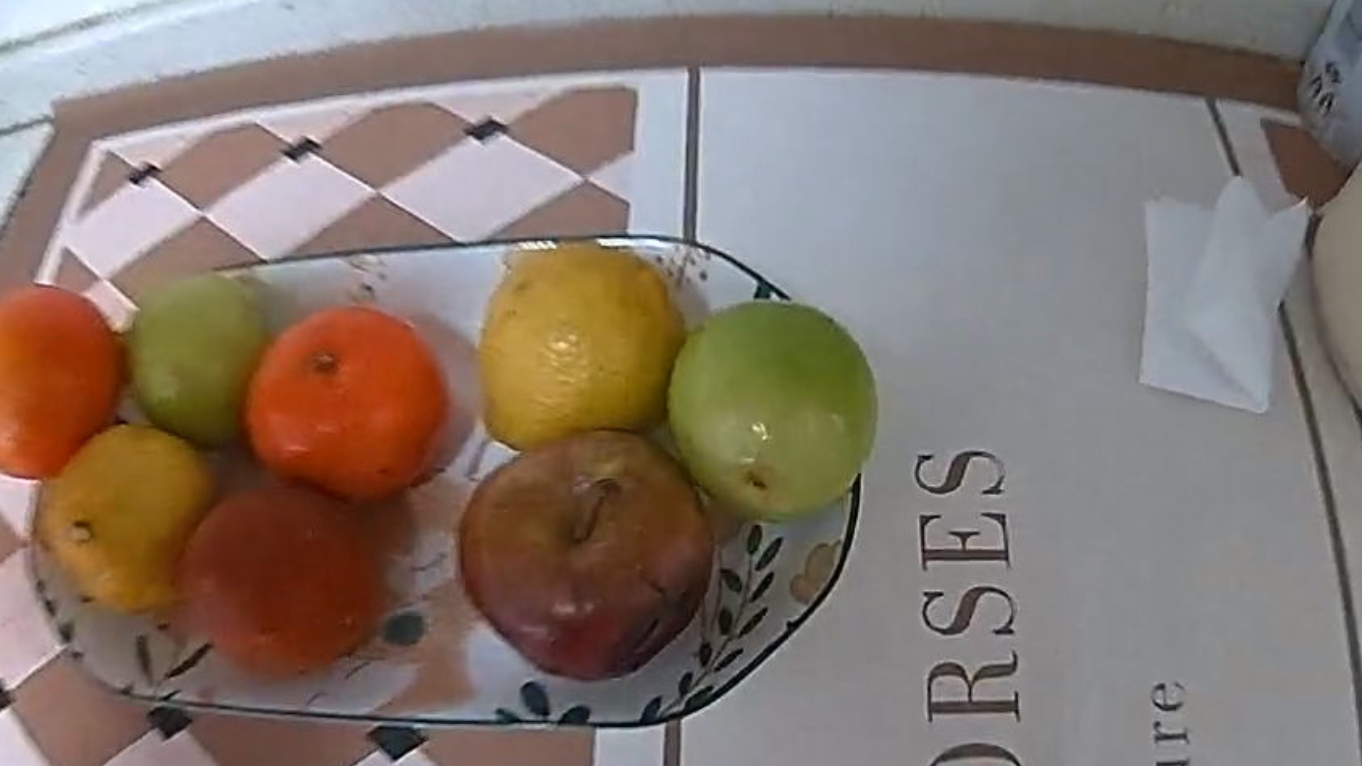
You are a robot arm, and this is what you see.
Along the camera's axes, how far is it from the red apple located at (590, 538) to the lemon located at (582, 333) in each of left/right, up/down and forward/back? A rough figure will do.

4 millimetres to the left, then 55 millimetres up, then 23 millimetres forward

Quick check: is the red apple too wide for fingers that open to 100 millimetres?

nope

Relative to the photo, should the plate located at (428, 663) be pushed down or up so it arrives at the lemon?

up

